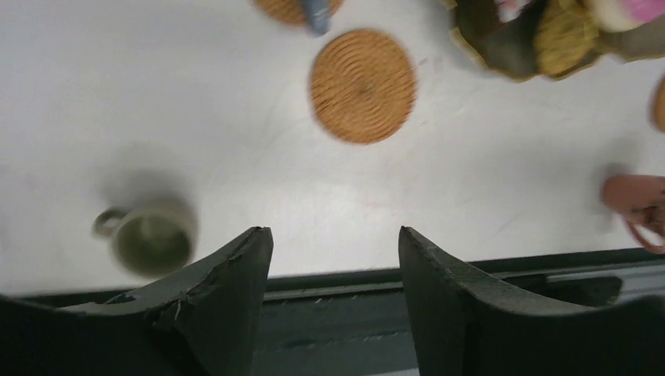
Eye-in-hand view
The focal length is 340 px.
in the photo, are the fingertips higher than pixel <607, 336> yes
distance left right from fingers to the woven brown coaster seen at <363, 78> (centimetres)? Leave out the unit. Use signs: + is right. +2.5
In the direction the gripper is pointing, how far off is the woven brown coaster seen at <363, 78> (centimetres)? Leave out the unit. 20.8
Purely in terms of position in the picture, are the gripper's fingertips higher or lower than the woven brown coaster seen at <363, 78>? lower
